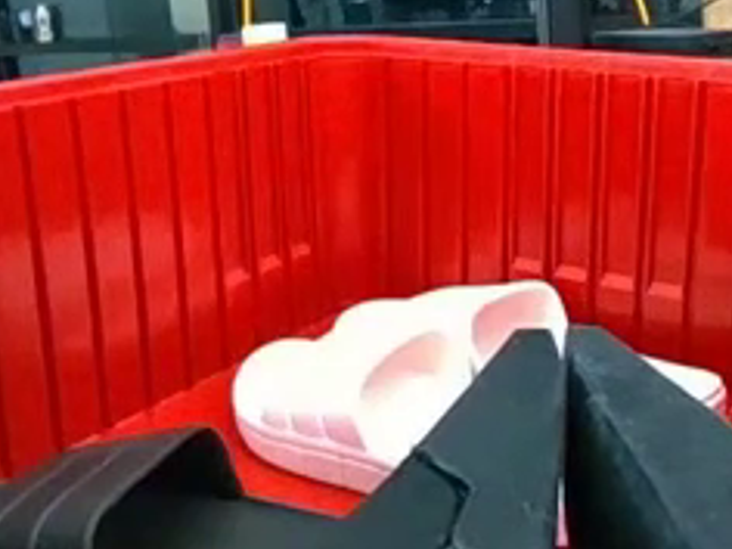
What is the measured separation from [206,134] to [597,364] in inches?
21.87

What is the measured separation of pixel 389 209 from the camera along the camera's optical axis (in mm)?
728

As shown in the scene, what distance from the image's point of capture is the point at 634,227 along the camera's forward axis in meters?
0.615

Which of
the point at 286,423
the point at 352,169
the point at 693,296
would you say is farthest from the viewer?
the point at 352,169

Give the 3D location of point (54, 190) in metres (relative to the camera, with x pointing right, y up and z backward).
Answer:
(-0.162, 0.045, -0.543)

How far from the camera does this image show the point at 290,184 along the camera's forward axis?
69.9 centimetres

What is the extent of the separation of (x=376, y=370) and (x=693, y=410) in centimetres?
44.8

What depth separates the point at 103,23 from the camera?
5669 millimetres

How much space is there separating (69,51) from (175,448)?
5.770m

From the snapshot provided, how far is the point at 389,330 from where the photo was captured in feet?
1.876

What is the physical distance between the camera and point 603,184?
0.622 metres

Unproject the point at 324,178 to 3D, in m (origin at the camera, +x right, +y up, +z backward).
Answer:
(-0.028, 0.070, -0.723)

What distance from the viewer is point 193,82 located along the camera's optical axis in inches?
23.99

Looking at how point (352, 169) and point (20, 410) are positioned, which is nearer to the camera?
point (20, 410)

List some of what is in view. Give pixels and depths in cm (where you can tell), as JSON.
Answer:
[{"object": "black slide", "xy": [72, 519]}, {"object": "pink slide", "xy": [401, 364], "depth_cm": 53.9}]

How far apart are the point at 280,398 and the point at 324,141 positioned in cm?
22.6

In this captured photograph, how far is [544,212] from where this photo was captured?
65.2cm
